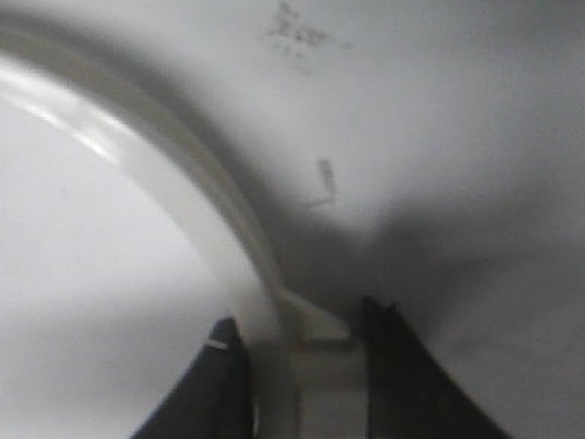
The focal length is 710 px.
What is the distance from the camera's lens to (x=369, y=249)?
0.126m

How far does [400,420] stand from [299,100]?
0.188 ft

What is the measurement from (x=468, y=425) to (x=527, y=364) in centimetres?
5.5

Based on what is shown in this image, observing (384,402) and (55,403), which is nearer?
(384,402)

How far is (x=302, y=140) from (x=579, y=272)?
0.176 ft

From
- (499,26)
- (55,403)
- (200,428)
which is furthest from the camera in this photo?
(55,403)

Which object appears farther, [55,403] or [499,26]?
[55,403]

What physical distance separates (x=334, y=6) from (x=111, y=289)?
6.4cm

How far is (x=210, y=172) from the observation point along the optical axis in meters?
0.116

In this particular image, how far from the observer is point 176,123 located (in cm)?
11.8

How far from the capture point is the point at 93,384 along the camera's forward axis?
137 millimetres

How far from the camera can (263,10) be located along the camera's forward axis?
0.115 m

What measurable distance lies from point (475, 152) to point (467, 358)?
38 millimetres

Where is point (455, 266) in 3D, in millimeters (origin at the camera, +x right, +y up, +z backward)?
(29, -8, -126)

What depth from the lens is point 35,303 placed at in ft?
0.436

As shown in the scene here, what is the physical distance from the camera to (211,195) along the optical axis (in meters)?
0.110

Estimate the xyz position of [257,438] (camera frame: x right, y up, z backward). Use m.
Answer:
(-0.004, -0.028, -0.092)

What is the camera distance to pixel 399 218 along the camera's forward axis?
12.4 cm

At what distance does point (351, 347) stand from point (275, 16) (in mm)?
56

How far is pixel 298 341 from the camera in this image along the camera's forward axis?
0.398ft

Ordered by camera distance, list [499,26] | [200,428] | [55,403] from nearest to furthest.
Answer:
[200,428] → [499,26] → [55,403]

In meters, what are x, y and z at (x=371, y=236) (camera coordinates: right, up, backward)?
(0.014, -0.003, -0.125)

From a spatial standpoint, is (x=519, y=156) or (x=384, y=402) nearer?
(x=384, y=402)
